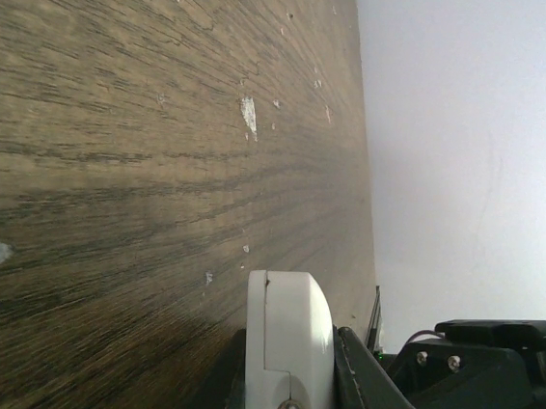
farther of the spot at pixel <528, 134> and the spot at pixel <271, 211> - the spot at pixel <528, 134>
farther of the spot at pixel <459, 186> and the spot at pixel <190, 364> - the spot at pixel <459, 186>
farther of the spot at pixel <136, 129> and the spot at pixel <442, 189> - the spot at pixel <442, 189>
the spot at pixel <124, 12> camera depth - 9.5 centimeters
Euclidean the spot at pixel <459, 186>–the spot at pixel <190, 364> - 73.7 centimeters
